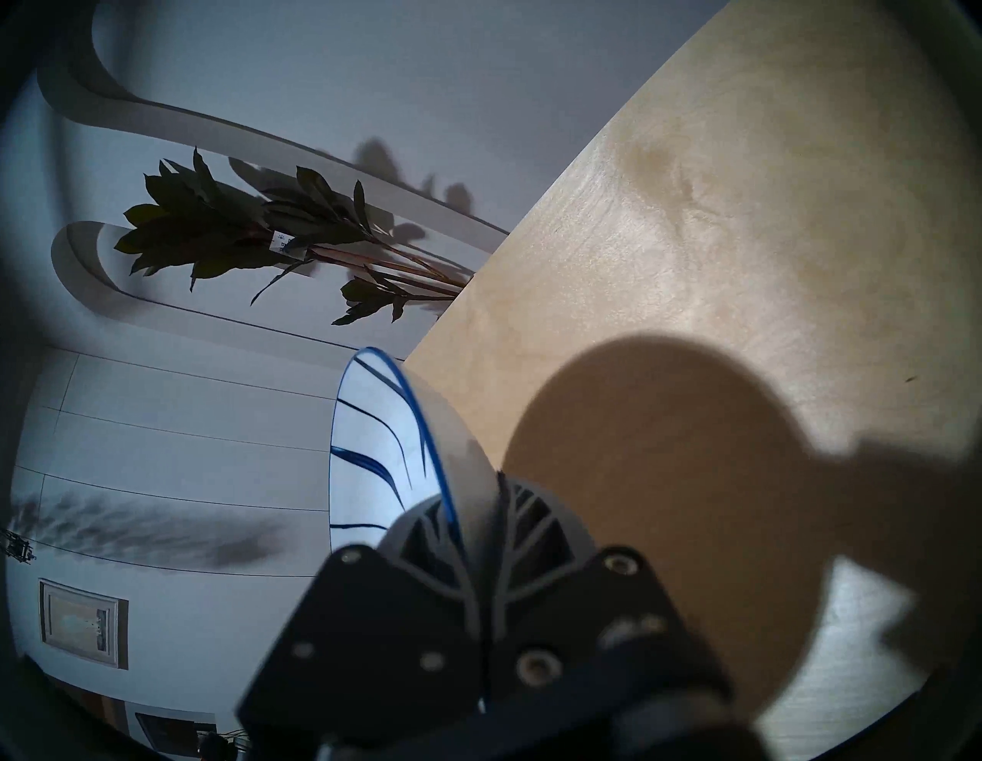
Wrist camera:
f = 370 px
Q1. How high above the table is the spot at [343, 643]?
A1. It's 143 mm up.

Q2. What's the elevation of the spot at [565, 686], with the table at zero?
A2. It's 115 mm up.

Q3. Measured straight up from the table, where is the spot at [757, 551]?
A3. Its height is 0 mm.

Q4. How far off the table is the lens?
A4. The camera is at 157 mm.

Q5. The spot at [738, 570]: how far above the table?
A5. It's 0 mm up.

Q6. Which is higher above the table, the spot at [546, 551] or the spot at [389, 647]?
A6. It's the spot at [389, 647].

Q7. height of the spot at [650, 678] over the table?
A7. It's 105 mm up.

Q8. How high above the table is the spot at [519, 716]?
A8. Its height is 122 mm.

